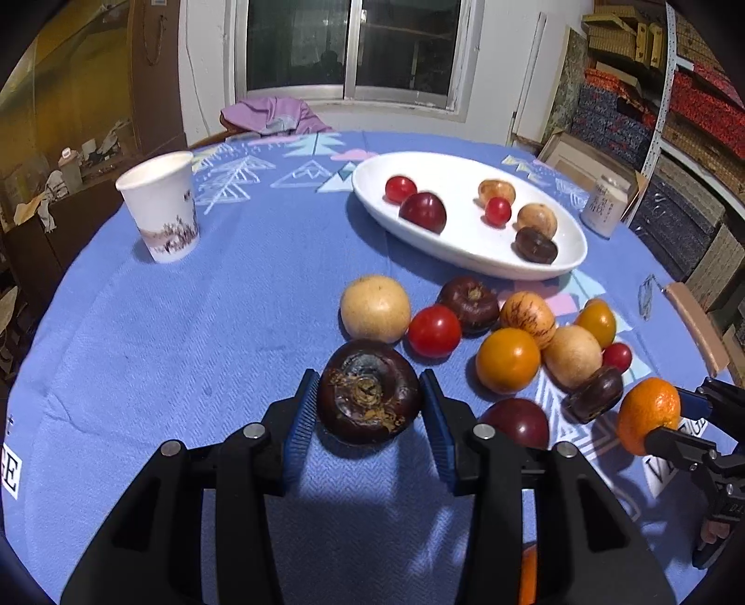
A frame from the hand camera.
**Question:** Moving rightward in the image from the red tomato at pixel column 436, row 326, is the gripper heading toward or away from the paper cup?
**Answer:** away from

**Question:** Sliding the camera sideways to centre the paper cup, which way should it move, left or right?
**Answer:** left

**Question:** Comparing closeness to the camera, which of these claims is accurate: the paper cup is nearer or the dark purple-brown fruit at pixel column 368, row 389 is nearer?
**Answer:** the dark purple-brown fruit is nearer

